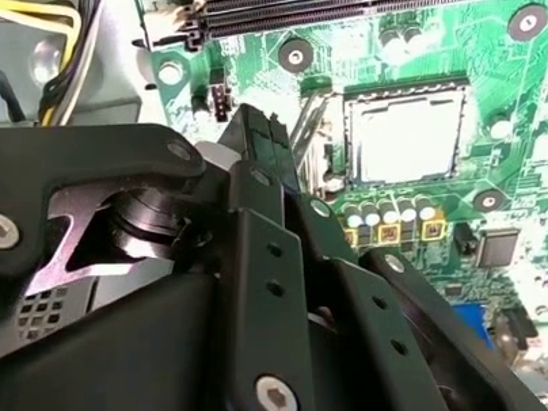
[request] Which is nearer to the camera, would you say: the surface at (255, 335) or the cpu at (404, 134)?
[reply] That would be the surface at (255, 335).
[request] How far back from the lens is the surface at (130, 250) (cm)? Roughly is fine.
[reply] It's 11 centimetres away.
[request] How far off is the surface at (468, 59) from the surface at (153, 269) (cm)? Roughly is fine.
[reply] Around 14 centimetres.
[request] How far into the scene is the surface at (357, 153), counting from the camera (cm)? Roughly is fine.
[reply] The surface at (357, 153) sits about 21 centimetres away.
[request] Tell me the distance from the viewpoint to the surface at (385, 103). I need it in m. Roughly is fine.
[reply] The depth is 0.20 metres.
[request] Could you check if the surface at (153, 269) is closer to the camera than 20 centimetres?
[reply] Yes
